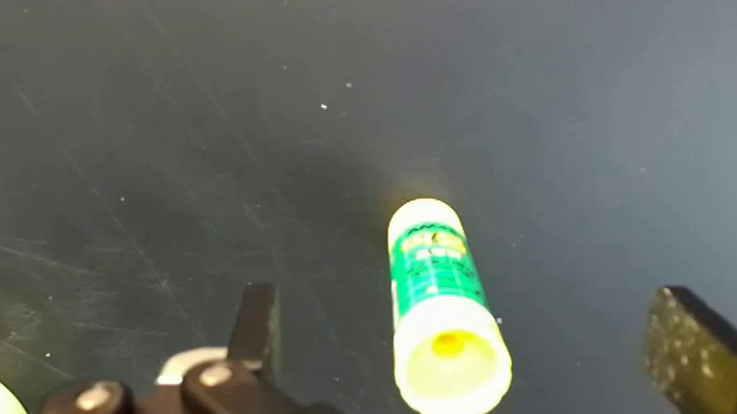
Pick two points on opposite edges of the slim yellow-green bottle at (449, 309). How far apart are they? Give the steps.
Physical span: about 2.7 cm
Edges: (394, 312), (487, 308)
Apparent span = sqrt((487 - 394)^2 + (312 - 308)^2) = 93 px
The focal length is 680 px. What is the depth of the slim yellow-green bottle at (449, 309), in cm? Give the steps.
Depth = focal length * physical span / apparent span = 680 * 2.7 / 93 = 19.7 cm
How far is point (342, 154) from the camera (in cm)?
28.0
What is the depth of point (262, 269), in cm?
29.9
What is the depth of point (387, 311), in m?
0.303
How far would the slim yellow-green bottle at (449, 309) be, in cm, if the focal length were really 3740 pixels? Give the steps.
Depth = focal length * physical span / apparent span = 3740 * 2.7 / 93 = 108.6 cm
